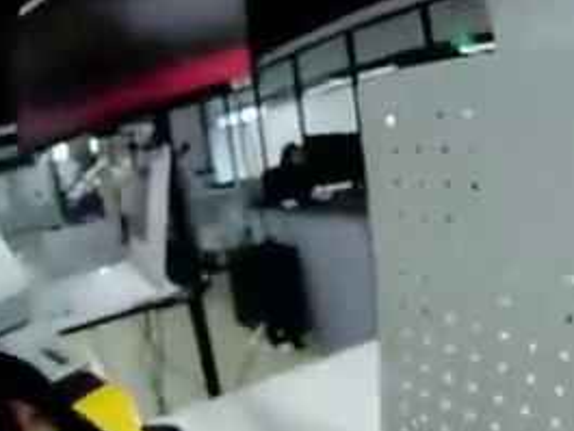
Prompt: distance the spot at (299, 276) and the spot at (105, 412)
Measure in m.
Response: 2.573 meters

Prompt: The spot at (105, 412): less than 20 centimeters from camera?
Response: Yes

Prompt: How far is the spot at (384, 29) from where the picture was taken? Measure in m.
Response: 4.105 meters

